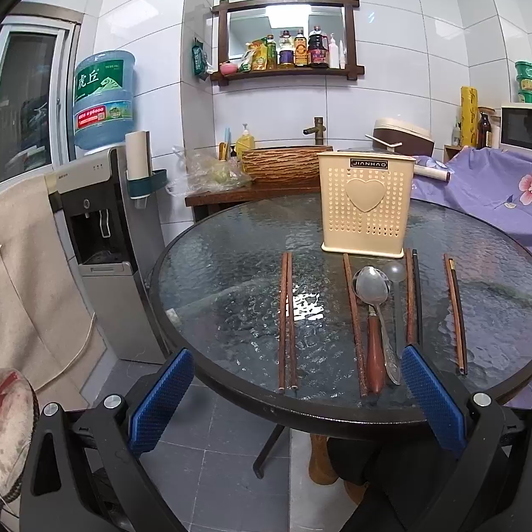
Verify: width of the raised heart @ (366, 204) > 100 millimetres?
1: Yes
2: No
2
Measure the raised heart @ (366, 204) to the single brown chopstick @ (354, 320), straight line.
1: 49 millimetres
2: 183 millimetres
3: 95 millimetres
2
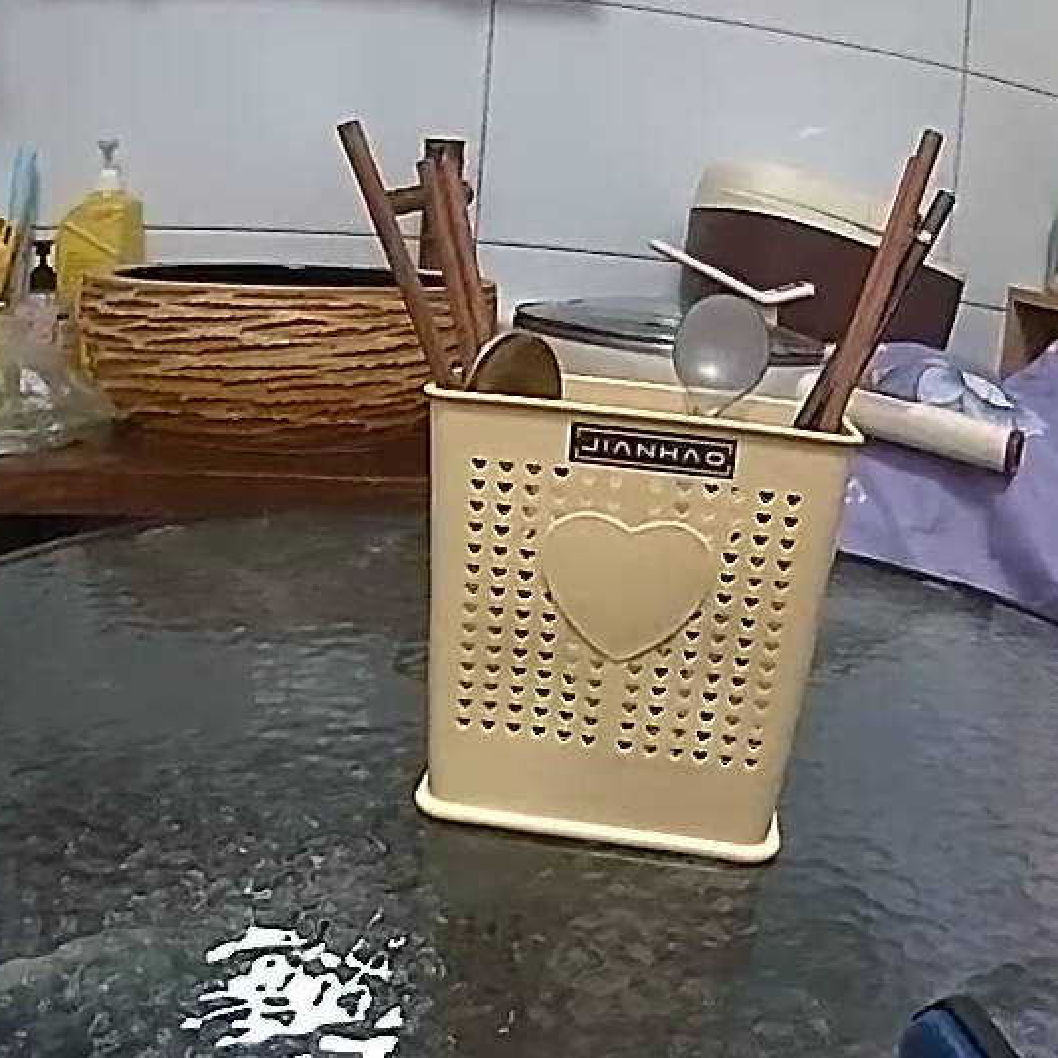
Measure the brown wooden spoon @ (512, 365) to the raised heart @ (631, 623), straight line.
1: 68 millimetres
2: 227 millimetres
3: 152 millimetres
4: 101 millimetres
4
